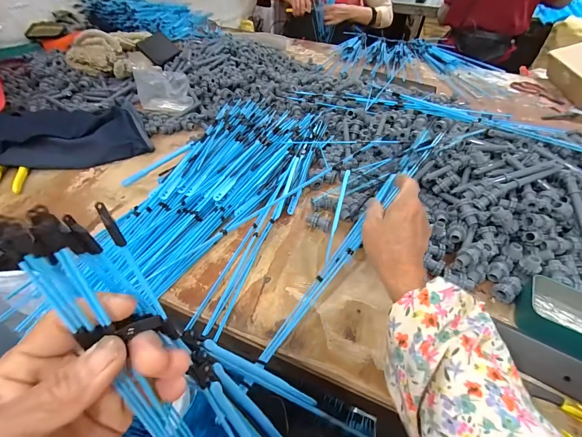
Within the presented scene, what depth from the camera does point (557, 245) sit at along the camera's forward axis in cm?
38.2

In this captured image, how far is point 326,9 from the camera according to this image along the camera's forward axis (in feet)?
4.220

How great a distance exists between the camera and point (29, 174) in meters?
0.509

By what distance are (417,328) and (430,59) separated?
3.641 feet

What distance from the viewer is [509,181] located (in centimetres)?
43.0

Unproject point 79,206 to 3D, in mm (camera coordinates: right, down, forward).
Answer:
(-330, -19, 449)

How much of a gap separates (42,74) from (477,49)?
6.517 ft

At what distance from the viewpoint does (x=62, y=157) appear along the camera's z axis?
528mm

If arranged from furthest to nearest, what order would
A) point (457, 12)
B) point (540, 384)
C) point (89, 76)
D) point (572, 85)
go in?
point (457, 12), point (572, 85), point (89, 76), point (540, 384)

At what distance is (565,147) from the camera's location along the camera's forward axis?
0.444 metres

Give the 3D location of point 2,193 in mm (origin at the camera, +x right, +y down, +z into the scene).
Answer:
(-475, -41, 474)

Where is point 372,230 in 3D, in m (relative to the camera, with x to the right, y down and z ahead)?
(0.084, 0.012, 0.299)

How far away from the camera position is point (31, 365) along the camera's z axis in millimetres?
142

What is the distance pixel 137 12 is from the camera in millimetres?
1191

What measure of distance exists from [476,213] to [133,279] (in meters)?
0.465

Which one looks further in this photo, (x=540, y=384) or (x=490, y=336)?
(x=540, y=384)

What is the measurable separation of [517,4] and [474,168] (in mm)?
1699

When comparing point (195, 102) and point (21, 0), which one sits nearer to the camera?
point (195, 102)

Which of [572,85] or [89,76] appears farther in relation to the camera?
[572,85]

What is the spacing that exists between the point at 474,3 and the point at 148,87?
5.733 ft

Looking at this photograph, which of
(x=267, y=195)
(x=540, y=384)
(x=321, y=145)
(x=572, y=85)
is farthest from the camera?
(x=572, y=85)

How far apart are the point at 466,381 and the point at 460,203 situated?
0.282 m

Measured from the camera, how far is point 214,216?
1.385 ft
